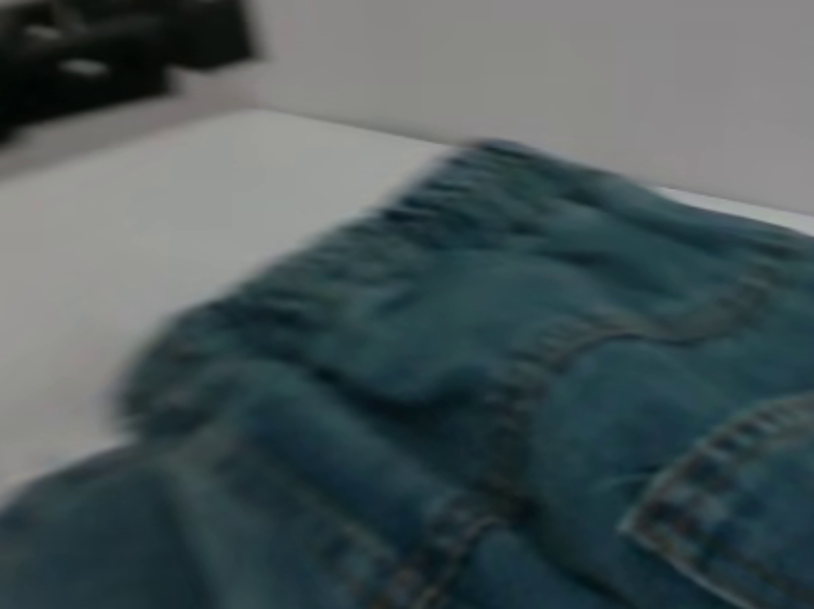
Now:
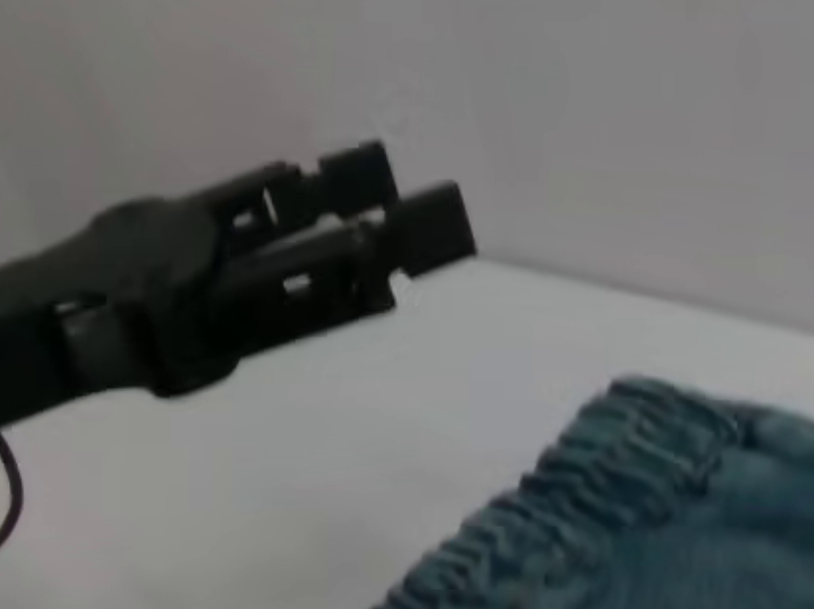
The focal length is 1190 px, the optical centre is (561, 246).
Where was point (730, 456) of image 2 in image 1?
[562, 205]
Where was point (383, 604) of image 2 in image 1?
[220, 297]
